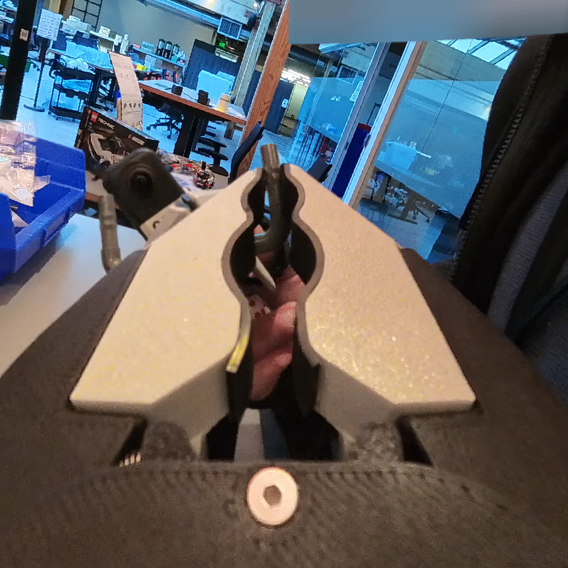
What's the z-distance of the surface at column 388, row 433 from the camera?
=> Roughly 6 cm.
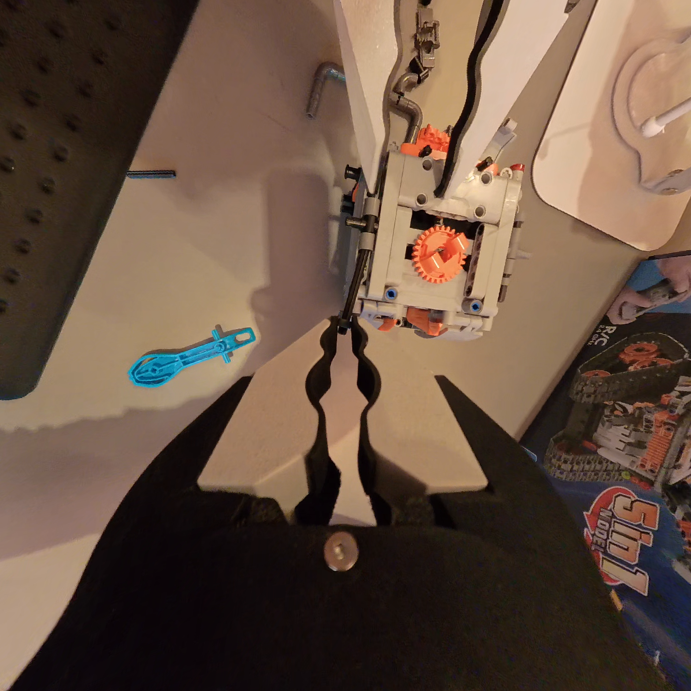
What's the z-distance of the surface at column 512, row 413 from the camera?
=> Roughly 30 cm.
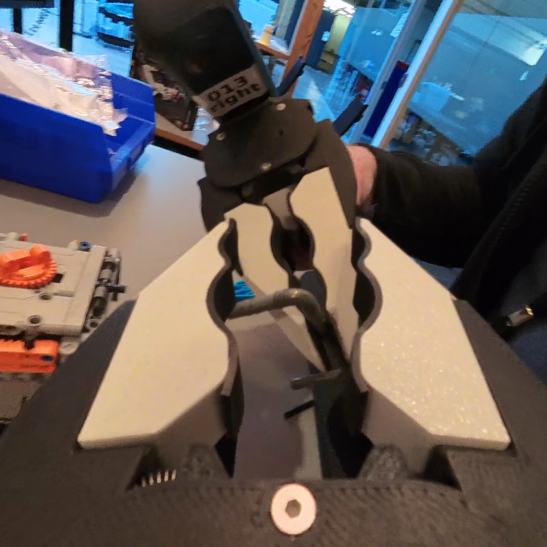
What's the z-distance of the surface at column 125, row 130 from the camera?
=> Roughly 56 cm.
